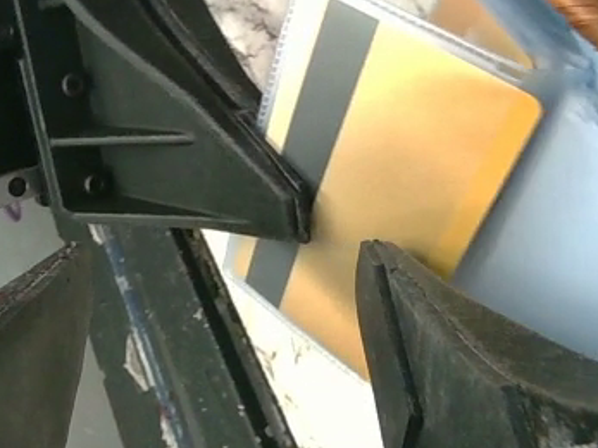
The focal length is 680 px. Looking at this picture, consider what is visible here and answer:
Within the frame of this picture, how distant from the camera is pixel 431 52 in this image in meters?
0.128

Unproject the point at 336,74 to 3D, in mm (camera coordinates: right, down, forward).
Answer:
(8, -32, 143)

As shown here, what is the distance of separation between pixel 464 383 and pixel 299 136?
84 mm

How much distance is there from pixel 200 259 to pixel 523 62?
24.2cm

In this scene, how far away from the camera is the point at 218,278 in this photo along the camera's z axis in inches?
13.01

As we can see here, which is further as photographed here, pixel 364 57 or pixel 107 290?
pixel 107 290

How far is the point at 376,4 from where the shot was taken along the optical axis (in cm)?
13.3

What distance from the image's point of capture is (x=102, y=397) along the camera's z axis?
1.396 feet

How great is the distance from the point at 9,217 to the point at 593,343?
20.93 inches

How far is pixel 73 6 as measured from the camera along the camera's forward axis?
16.5 centimetres

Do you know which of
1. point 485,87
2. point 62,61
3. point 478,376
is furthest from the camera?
point 62,61

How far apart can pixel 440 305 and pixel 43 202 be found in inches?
5.58

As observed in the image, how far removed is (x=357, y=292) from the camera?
157mm

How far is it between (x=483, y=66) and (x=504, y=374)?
2.57 inches

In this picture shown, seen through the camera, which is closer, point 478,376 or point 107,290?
point 478,376

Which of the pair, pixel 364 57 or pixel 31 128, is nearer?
pixel 364 57

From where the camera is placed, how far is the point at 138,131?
0.591ft

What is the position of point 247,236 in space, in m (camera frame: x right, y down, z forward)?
(-0.014, 0.003, 0.180)

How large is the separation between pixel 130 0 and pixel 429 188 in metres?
0.094

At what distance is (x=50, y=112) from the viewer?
184 millimetres

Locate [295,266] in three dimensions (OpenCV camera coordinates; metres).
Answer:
(-0.001, 0.010, 0.171)

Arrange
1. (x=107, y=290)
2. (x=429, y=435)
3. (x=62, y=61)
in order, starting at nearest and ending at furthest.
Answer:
(x=429, y=435), (x=62, y=61), (x=107, y=290)

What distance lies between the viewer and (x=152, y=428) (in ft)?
1.231
